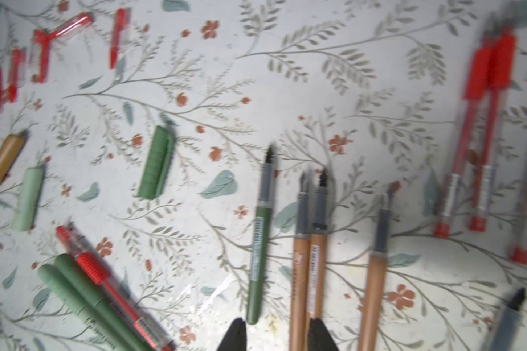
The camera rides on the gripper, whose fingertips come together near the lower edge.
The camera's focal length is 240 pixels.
[request] How far forward, along the gripper's axis, is the olive-green pen seen at (50, 275) from the tips of the jaws?
[reply] approximately 3.9 inches
[request] Is the olive-green pen seen at (50, 275) leftwards compared to the claw? Yes or no?
[reply] yes
[request] Along the gripper's pointing direction, how far is the fingertip plane from the brown pen seen at (299, 285)?
[reply] approximately 2.4 inches
[request] How much lateral travel brings the tool tip in line with the brown pen seen at (299, 285)?
[reply] right 0.5 inches
